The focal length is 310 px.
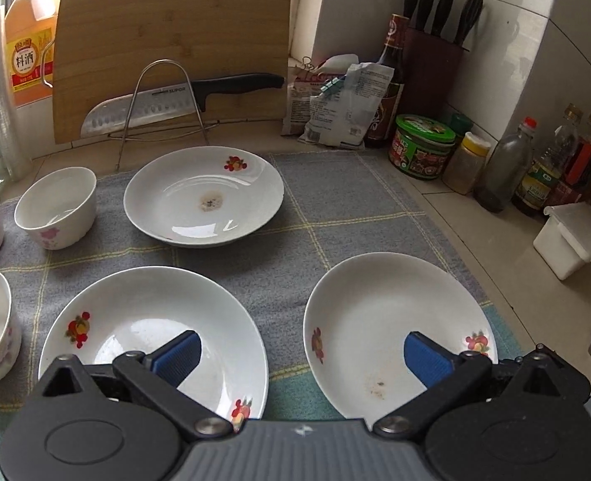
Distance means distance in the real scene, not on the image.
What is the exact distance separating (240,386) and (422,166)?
16.20 inches

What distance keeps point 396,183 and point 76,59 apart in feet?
1.661

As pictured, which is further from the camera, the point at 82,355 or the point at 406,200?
the point at 406,200

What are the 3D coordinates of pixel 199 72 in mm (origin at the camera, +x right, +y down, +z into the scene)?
(-133, -233, 372)

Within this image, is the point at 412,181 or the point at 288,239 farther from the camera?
the point at 412,181

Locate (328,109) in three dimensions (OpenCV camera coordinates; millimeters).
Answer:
(50, -206, 455)

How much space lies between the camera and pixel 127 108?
13.76 inches

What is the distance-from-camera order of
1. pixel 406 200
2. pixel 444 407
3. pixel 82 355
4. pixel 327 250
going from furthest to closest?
pixel 406 200, pixel 327 250, pixel 82 355, pixel 444 407

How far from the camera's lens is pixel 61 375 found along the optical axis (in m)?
0.069

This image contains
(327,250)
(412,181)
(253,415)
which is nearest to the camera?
(253,415)

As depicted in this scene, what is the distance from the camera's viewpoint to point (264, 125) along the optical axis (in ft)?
1.735

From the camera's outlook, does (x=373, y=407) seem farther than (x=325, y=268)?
No

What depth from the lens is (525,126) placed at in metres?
0.350

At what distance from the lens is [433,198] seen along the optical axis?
439 millimetres

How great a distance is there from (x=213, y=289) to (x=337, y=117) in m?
0.346

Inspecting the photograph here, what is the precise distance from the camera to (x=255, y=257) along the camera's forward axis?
307mm

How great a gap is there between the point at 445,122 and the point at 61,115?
2.089ft

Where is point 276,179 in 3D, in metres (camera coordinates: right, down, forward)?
(-0.021, -0.071, 0.354)

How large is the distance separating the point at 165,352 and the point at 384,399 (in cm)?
18.2

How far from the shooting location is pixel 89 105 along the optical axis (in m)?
0.330

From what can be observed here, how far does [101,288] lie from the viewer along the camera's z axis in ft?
0.729

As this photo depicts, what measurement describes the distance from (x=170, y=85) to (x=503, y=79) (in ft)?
1.669

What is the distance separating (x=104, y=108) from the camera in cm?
33.6
